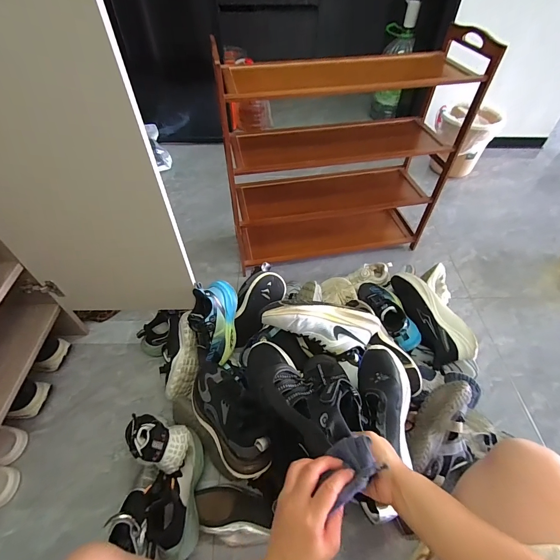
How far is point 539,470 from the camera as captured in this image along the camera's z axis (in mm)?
366

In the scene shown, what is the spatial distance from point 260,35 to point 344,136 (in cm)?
192.3

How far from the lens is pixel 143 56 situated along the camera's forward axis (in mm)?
2245

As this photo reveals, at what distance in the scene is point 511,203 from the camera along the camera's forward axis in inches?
57.09

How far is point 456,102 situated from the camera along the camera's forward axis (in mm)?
1336

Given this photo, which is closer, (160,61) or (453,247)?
(453,247)

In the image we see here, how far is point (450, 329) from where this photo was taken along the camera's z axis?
77.0cm

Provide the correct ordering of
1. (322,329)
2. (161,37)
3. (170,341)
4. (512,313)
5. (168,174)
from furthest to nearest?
(161,37), (168,174), (512,313), (170,341), (322,329)

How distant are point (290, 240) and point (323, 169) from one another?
579 millimetres

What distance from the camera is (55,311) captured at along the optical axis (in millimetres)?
834

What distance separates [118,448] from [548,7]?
7.416 feet

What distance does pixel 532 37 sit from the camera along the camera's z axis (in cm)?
143.7

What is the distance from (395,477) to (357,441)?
0.227ft

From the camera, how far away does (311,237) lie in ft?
3.86

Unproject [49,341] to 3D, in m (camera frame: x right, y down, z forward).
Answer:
(-0.621, 0.164, 0.851)

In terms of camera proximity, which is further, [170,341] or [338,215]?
[338,215]

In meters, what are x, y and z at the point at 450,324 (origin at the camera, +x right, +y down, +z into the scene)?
(0.416, 0.108, 0.772)

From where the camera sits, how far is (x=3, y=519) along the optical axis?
2.212 ft

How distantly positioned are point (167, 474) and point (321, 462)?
16.85 inches

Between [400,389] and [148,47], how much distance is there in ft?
8.82

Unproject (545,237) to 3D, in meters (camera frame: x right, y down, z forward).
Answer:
(1.071, -0.173, 1.279)

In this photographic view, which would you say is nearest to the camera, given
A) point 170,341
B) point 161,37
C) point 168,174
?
point 170,341

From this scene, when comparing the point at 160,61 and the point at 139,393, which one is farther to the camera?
the point at 160,61
